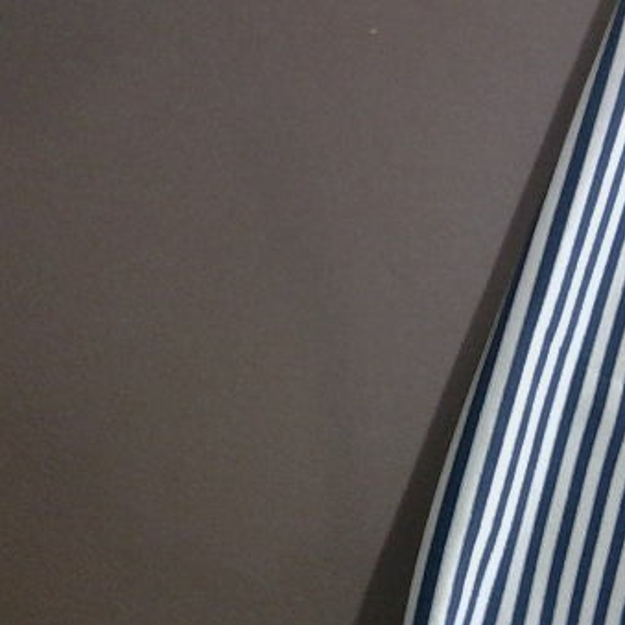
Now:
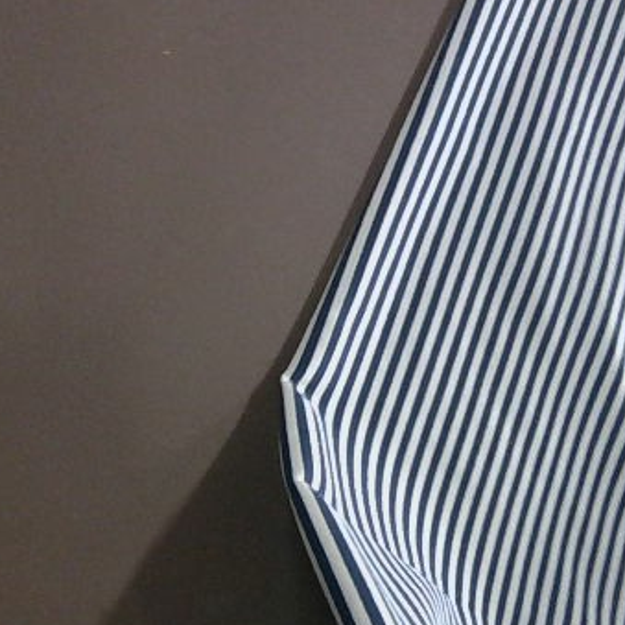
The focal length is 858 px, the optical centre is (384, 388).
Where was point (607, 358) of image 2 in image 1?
out of view
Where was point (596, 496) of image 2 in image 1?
out of view
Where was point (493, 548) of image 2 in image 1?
out of view
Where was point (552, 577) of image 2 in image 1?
out of view
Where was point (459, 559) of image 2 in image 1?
out of view
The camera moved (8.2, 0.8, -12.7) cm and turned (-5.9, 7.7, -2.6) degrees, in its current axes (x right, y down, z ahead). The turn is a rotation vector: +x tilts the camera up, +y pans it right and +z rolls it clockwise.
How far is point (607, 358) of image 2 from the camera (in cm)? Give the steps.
In image 1: out of view, so can't triangulate
Depth ≈ 32.5 cm
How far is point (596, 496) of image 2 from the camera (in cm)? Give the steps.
In image 1: out of view, so can't triangulate
Depth ≈ 32.1 cm
